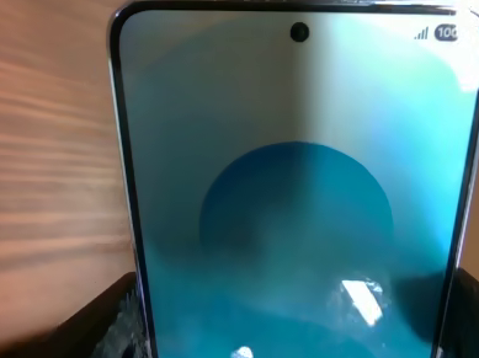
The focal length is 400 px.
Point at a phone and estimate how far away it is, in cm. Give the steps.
Location: (302, 102)
Edges: (126, 183), (470, 183)
Size in the image = 470 - 126 = 344 px
Real size ≈ 7.4 cm
Depth = focal length · real size / size in the image = 400 · 7.4 / 344 = 8.6 cm
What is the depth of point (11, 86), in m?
0.210
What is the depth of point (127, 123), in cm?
8.1
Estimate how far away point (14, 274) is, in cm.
27.4
